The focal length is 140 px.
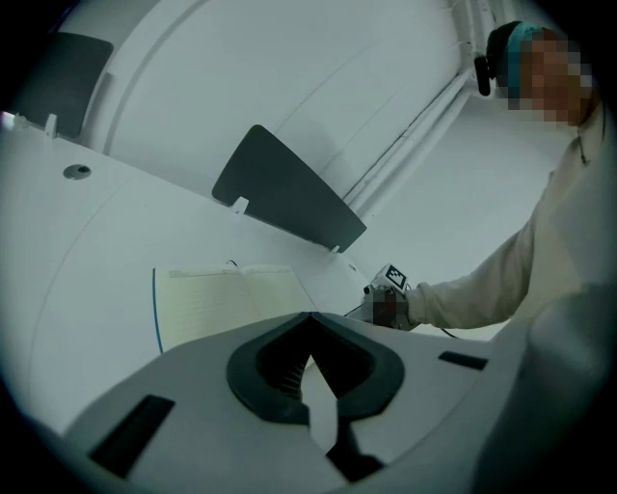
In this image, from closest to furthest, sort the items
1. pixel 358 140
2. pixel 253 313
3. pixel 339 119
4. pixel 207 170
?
pixel 253 313, pixel 207 170, pixel 339 119, pixel 358 140

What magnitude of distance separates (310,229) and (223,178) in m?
0.414

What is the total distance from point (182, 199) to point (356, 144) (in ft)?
2.391

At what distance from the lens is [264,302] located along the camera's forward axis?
0.819ft

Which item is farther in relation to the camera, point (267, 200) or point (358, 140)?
point (358, 140)

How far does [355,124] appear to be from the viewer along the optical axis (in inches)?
20.80

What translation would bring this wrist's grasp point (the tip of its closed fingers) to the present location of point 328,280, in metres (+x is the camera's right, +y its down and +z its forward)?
(0.065, 0.091, 0.448)

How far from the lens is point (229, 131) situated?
0.353 meters

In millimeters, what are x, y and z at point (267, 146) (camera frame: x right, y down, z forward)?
(-115, -266, 345)

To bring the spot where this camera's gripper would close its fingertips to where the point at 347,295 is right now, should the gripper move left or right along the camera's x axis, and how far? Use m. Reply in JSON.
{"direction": "right", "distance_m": 0.148}

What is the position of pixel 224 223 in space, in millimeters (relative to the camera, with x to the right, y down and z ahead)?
(-232, -55, 360)

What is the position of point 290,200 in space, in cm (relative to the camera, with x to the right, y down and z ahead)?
(-6.8, -15.6, 50.7)

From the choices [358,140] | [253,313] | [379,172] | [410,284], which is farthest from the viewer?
[410,284]

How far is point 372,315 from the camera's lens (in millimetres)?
265

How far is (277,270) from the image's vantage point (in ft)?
1.098

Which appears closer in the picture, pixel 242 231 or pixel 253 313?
pixel 253 313

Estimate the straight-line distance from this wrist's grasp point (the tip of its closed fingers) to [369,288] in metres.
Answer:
0.287

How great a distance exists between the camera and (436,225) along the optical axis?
78.2 cm

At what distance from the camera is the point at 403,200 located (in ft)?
2.904

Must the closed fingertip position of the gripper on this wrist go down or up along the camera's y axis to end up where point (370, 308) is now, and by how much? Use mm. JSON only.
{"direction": "down", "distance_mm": 80}

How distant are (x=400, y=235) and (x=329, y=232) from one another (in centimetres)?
53.7

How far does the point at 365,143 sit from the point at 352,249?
692 millimetres

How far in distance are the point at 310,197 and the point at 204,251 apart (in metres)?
0.405

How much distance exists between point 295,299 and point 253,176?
35.6 cm

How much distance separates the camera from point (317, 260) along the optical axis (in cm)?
62.4

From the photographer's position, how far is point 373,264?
0.968m
